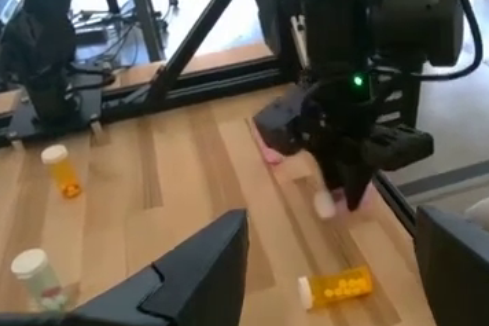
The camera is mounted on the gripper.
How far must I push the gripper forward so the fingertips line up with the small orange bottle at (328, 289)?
22.6cm or so.
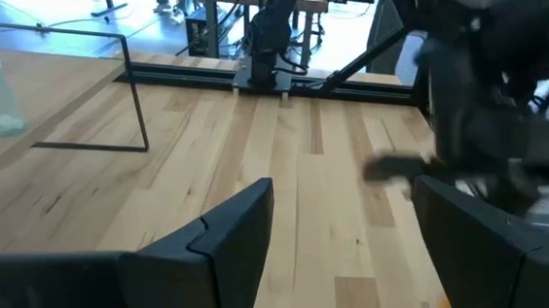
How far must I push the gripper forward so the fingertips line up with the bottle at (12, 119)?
15.1cm or so.
